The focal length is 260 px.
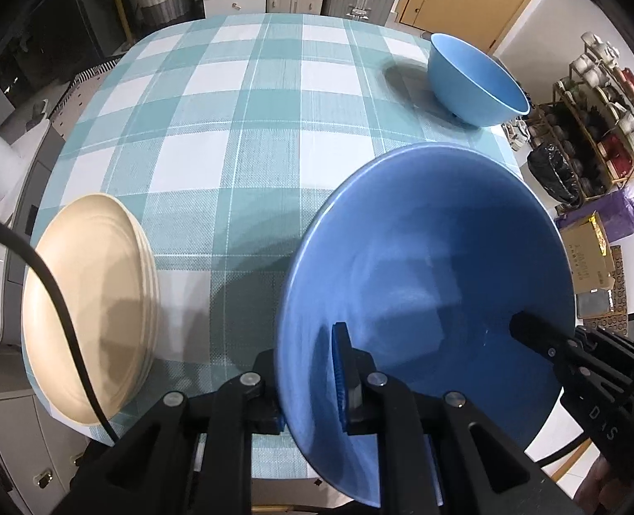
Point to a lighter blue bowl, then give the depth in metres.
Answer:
(476, 84), 0.192 metres

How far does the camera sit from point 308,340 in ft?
0.318

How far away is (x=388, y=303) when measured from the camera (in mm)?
154

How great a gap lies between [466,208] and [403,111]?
0.692 ft

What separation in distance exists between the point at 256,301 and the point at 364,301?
0.291 ft

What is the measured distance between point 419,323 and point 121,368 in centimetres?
23.9

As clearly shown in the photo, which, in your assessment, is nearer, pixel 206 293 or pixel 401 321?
pixel 401 321

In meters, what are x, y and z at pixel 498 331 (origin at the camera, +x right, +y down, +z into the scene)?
(0.128, 0.051, 0.142)

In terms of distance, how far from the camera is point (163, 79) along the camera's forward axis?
24.5 cm

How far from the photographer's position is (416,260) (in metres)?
0.155

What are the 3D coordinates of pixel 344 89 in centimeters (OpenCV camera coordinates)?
(3.5, -21.2, 27.0)

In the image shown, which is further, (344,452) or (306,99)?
(306,99)

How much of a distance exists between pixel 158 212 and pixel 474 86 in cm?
35.3

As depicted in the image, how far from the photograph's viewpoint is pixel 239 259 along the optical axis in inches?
7.86

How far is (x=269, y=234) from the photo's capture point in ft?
0.683

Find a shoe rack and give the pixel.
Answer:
[601,125]

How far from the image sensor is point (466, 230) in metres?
0.143

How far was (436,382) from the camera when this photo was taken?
0.147m

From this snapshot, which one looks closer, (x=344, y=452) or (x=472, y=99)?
(x=344, y=452)
